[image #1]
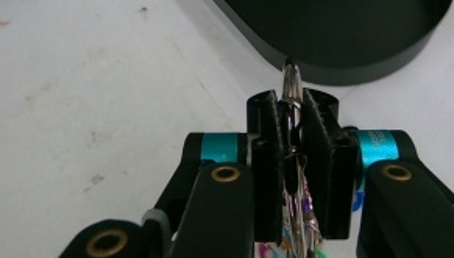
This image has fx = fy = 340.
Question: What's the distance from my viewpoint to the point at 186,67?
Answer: 27 centimetres

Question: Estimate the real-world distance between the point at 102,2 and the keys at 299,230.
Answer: 29 centimetres

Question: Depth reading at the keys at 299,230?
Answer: 9 centimetres

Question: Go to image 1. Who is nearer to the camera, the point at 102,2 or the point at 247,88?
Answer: the point at 247,88

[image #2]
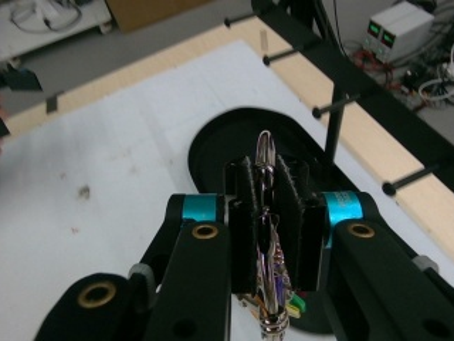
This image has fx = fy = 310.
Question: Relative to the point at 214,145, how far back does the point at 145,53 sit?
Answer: 129 centimetres

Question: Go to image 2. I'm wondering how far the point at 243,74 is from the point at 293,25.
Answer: 26 centimetres

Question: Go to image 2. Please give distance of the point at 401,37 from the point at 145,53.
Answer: 128 centimetres

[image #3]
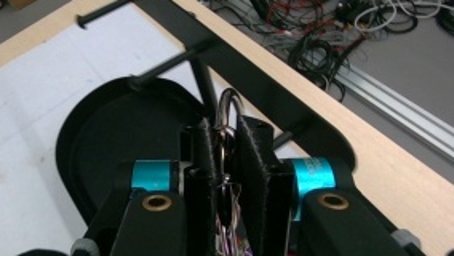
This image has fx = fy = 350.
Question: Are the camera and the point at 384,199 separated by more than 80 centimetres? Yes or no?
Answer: no

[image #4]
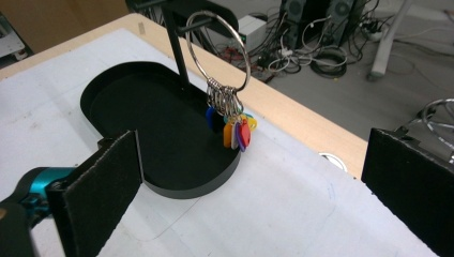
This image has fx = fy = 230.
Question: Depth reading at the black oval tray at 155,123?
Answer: 37 centimetres

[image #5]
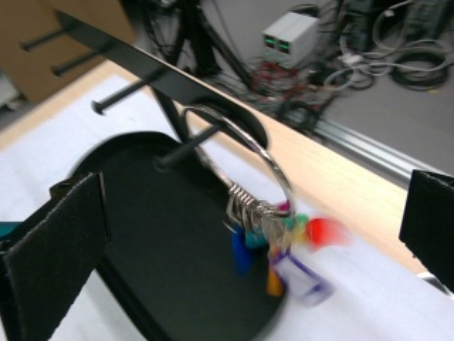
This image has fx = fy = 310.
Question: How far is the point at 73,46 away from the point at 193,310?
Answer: 188 centimetres

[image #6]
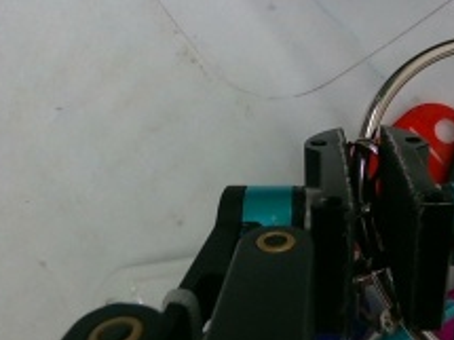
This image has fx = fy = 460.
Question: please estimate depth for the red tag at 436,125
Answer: 11 centimetres

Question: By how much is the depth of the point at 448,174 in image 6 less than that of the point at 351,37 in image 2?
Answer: 149 centimetres

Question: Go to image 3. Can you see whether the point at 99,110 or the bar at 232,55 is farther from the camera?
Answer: the point at 99,110

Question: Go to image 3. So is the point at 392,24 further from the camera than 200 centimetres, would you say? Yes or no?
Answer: no

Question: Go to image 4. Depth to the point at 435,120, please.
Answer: 113 centimetres

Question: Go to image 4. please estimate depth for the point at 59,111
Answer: 40 centimetres

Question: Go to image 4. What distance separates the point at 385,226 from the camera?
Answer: 26 centimetres

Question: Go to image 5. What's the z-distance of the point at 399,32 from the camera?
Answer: 149 centimetres

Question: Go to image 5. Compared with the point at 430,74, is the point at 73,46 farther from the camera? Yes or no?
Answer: yes

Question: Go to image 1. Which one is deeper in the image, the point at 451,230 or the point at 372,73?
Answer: the point at 372,73

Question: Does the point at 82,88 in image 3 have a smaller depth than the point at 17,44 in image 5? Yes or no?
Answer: yes

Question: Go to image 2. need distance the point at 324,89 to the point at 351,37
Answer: 136 centimetres

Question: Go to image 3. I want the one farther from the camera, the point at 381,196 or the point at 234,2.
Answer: the point at 234,2

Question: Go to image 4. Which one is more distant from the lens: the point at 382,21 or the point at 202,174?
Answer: the point at 382,21

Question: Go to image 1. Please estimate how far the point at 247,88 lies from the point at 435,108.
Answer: 13 centimetres

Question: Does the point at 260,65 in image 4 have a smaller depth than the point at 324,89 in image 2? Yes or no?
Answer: no

